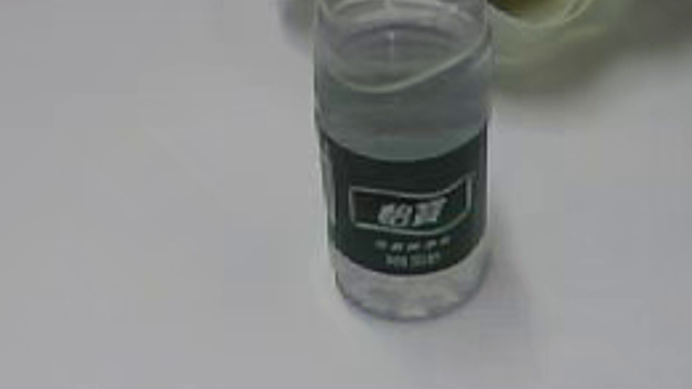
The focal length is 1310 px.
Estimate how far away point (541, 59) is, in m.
0.584
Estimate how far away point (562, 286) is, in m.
0.490
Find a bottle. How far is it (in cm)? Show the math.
Pixel: (403, 6)
Edge pixels: (315, 63), (491, 63)
Span in the image = 491 − 315 = 176 px
Physical span ≈ 5.6 cm
Depth = focal length × physical span / span in the image = 1310 × 5.6 / 176 = 41.7 cm
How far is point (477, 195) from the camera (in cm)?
45.3
